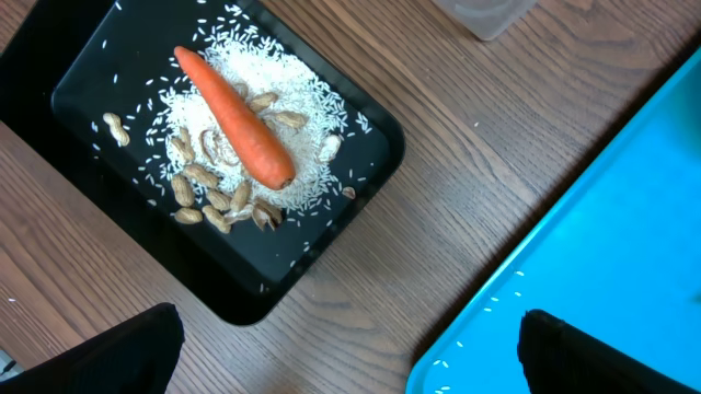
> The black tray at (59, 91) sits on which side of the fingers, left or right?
Left.
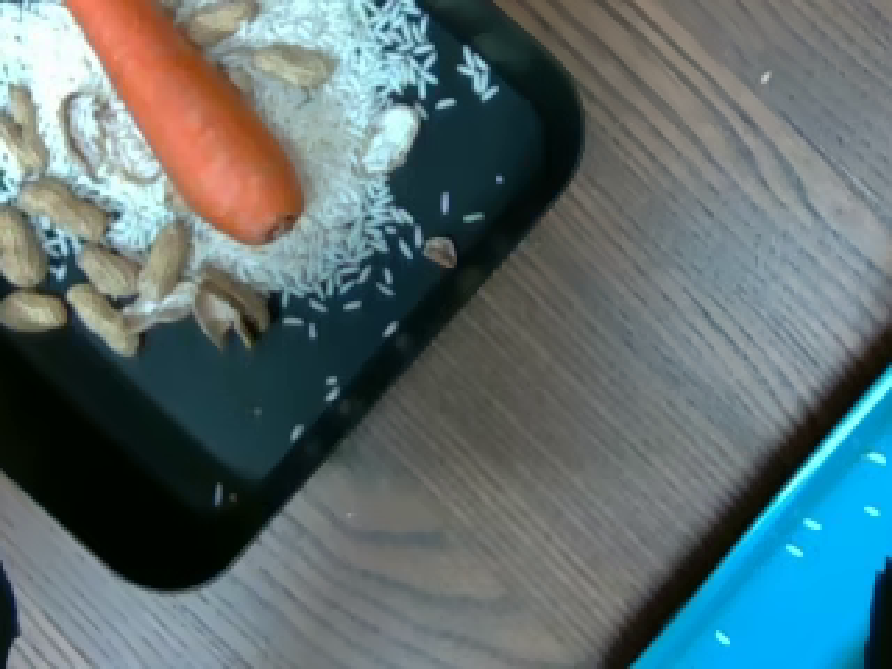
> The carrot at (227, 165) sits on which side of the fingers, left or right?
Left.
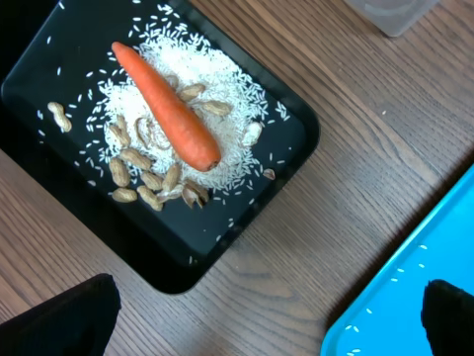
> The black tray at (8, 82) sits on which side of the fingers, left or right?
Left.
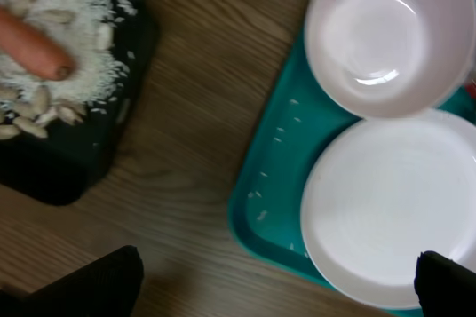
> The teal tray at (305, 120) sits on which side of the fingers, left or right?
Right.
